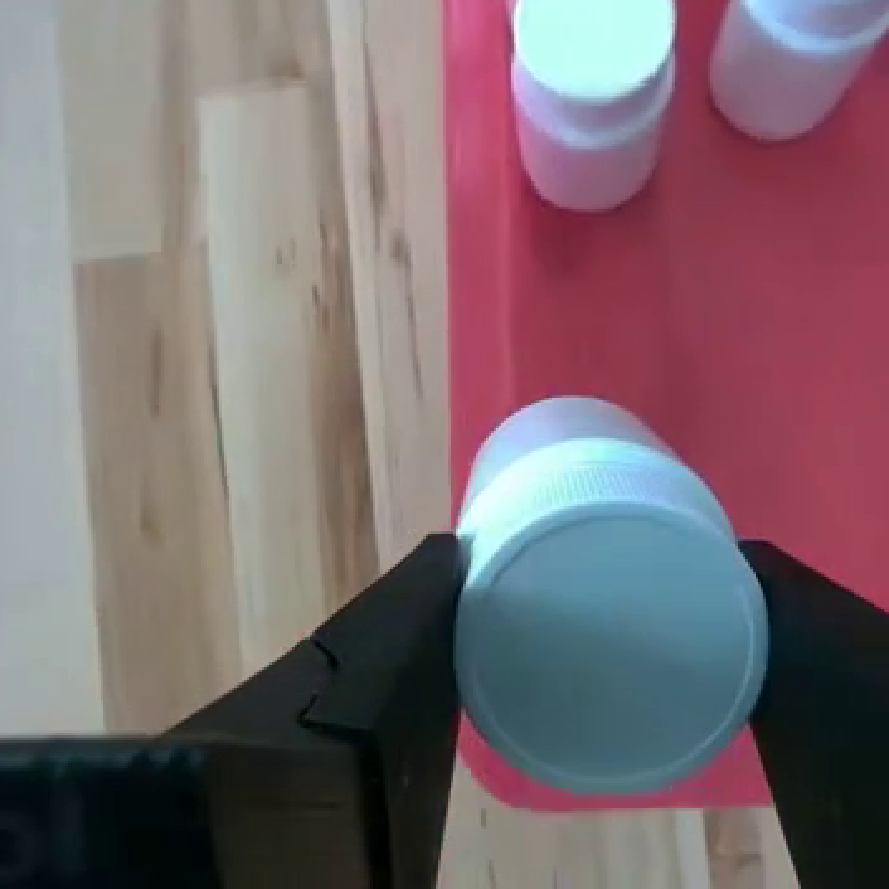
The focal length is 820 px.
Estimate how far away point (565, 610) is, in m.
0.085
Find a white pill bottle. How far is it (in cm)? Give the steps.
Location: (608, 623)
Edge pixels: (459, 596), (761, 596)
Apparent span = 761 - 459 = 302 px
True span ≈ 3.2 cm
Depth = focal length × true span / apparent span = 820 × 3.2 / 302 = 8.7 cm
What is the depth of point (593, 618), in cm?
8.5
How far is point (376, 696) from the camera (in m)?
0.065
